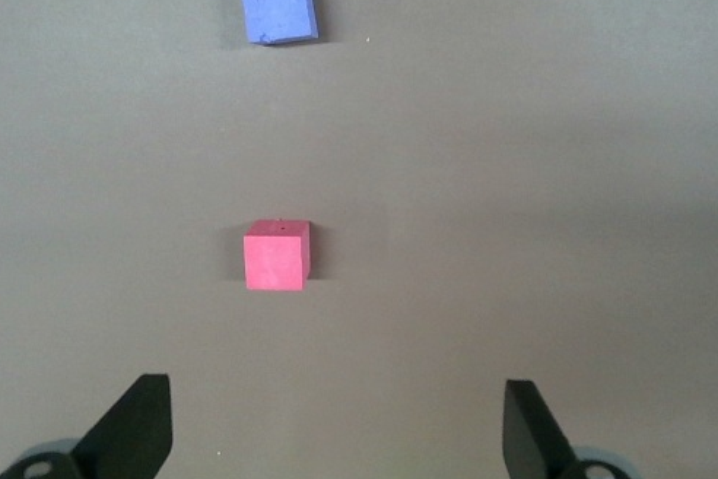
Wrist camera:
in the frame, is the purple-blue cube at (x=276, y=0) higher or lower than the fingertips higher
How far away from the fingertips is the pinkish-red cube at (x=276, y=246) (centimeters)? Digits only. 42.4
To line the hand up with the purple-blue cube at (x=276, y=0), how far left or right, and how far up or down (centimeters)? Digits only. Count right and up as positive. [-8.1, 21.3]
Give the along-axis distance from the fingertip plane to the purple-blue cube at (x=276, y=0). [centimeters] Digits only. 38.3
